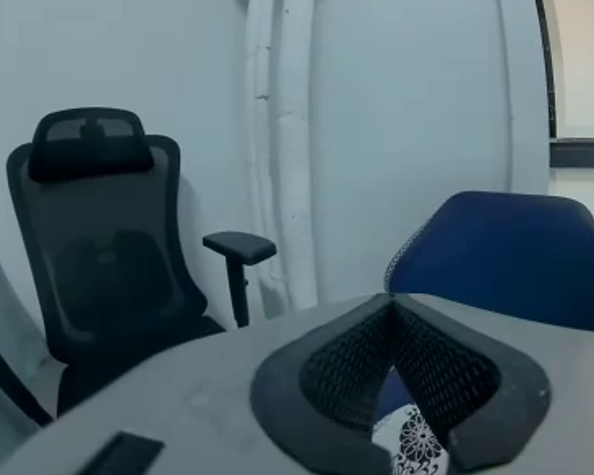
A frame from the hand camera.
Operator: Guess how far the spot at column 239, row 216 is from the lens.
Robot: 42.8 in
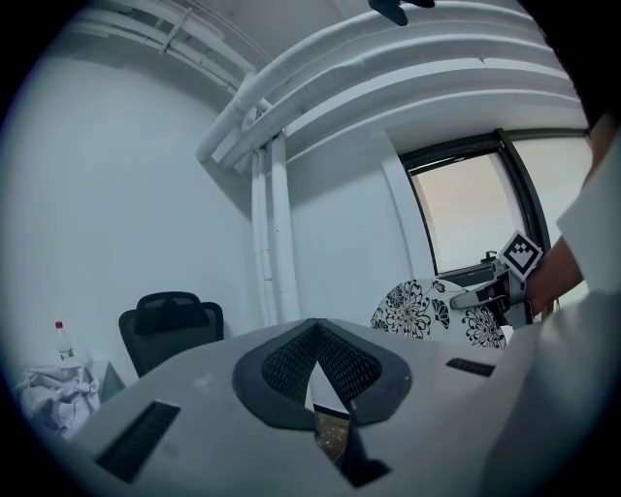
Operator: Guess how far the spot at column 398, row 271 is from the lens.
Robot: 23.6 in
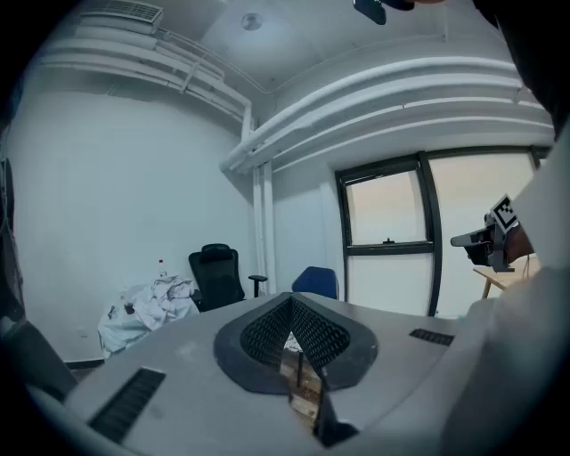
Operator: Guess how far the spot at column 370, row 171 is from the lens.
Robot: 46.3 in
